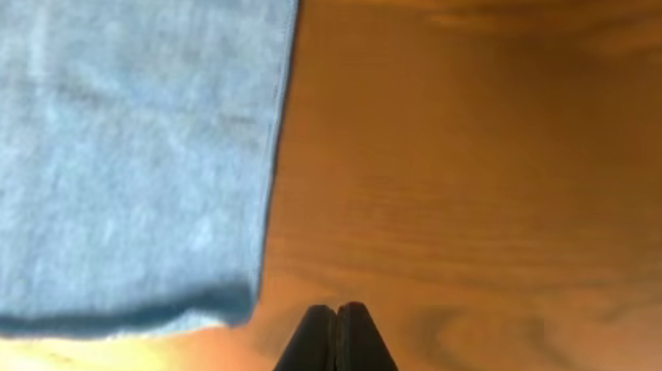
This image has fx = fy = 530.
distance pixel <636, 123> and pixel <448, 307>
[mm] 181 mm
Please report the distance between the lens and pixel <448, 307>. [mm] 345 mm
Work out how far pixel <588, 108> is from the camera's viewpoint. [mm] 349 mm
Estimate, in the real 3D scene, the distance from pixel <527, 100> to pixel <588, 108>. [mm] 45 mm
